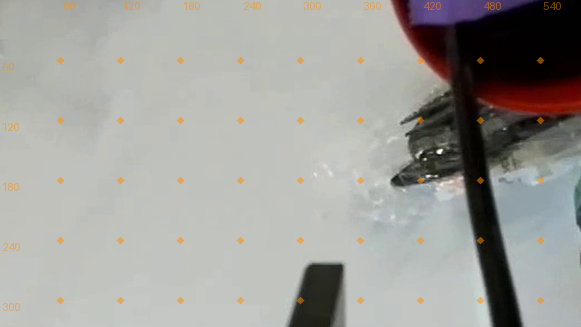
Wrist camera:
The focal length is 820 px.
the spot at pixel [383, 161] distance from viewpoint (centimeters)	35.6
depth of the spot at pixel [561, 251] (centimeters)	37.0
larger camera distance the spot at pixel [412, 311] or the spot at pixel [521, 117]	spot at pixel [412, 311]
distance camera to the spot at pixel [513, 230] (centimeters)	36.8
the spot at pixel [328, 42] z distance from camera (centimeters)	33.3
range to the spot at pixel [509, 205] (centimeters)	36.1
